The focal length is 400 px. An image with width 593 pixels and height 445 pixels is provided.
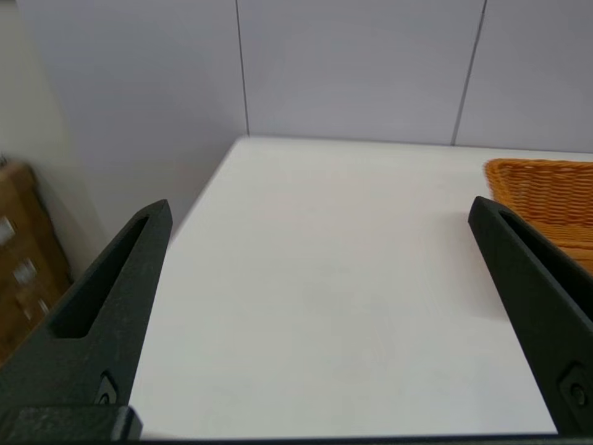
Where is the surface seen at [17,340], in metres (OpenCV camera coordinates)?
(-0.741, 0.313, 1.047)

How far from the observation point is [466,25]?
632 millimetres

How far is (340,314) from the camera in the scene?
426 mm

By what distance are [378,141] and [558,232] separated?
352 millimetres

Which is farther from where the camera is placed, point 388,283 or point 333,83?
point 333,83

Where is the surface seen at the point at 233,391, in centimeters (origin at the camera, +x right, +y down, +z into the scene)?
(-5.7, 15.2, 35.4)

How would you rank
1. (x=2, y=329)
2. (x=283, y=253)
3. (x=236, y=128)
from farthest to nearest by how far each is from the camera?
(x=2, y=329), (x=236, y=128), (x=283, y=253)

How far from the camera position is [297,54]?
0.696 m

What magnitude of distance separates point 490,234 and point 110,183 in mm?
953

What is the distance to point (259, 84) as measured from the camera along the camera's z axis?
2.419ft

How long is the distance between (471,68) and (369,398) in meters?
0.573

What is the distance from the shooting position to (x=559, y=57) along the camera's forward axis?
640 mm

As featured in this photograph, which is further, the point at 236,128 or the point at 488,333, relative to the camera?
the point at 236,128

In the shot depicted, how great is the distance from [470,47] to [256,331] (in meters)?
0.568

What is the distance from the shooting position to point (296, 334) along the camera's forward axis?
40.6 cm

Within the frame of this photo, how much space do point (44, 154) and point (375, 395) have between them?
0.993 m

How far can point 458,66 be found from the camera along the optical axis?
2.199ft

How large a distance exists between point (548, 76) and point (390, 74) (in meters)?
0.259

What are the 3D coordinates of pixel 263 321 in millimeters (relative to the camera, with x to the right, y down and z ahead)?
(-35, 104, 419)

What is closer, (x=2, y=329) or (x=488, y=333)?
(x=488, y=333)

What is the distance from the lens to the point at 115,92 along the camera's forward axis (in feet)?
2.577

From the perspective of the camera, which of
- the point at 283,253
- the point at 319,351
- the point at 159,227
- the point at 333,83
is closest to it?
the point at 159,227

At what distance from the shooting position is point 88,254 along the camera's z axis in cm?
117.6
